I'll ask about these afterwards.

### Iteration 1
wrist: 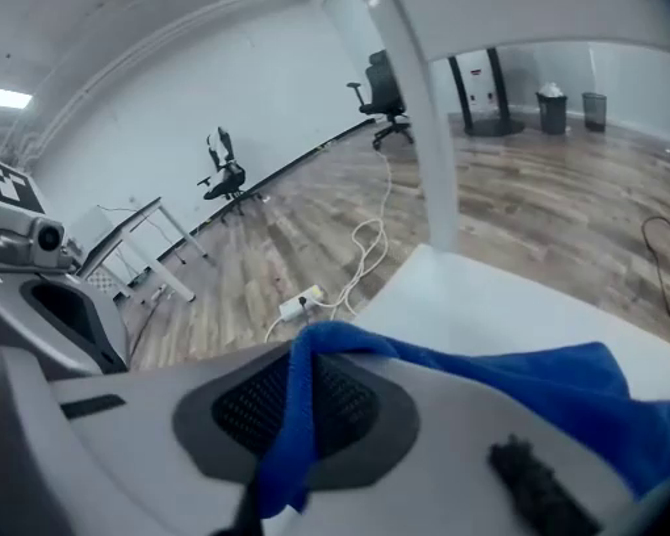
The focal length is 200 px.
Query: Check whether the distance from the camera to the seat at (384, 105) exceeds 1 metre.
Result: Yes
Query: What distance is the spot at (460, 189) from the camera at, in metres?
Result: 0.96 metres
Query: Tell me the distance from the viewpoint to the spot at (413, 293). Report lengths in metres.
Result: 0.20 metres
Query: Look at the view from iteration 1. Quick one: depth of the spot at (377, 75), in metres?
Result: 1.70 metres
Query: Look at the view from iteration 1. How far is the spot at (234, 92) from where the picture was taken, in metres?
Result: 2.05 metres

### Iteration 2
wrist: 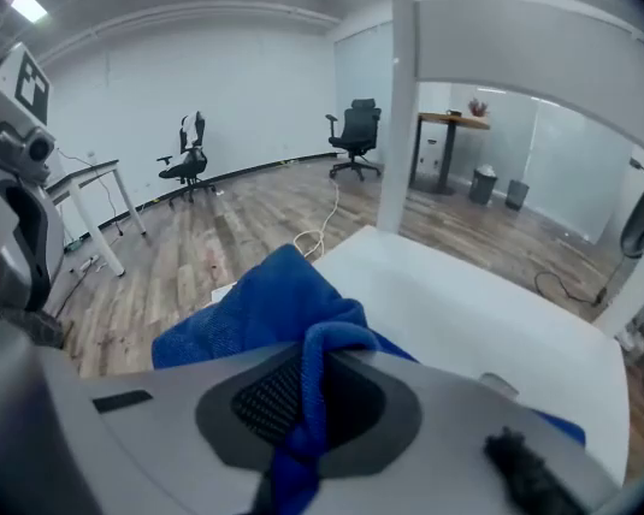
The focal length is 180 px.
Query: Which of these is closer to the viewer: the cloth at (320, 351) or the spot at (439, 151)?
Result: The cloth at (320, 351)
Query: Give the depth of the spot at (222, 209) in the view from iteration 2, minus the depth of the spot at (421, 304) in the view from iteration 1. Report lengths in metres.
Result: 1.36 metres

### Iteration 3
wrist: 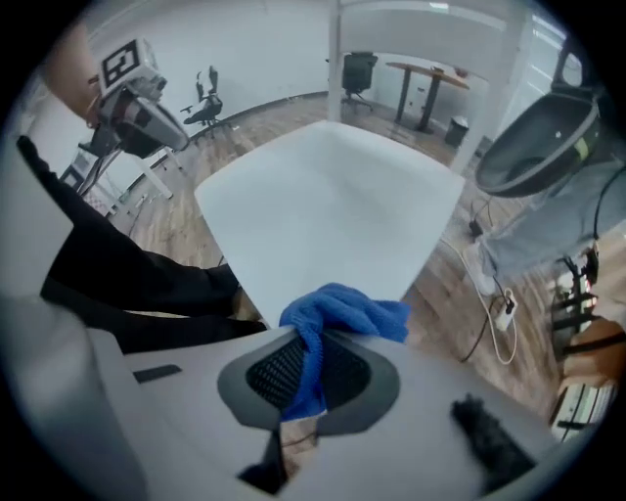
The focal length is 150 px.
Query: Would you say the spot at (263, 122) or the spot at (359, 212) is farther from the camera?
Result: The spot at (263, 122)
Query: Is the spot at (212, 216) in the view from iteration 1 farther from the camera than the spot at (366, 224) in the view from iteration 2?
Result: Yes
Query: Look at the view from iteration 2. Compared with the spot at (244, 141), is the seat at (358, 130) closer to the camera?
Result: Yes
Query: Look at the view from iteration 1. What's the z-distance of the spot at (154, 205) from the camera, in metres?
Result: 1.24 metres
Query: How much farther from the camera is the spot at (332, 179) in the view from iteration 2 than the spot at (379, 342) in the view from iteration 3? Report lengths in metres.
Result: 1.99 metres
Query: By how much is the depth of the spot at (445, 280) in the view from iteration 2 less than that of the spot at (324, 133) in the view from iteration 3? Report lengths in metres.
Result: 0.13 metres
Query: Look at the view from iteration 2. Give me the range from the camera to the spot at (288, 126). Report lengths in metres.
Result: 2.91 metres
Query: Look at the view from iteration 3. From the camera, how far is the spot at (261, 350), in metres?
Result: 0.07 metres
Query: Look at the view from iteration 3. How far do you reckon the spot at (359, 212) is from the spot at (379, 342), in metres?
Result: 0.14 metres
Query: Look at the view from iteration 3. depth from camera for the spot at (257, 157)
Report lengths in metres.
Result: 0.27 metres
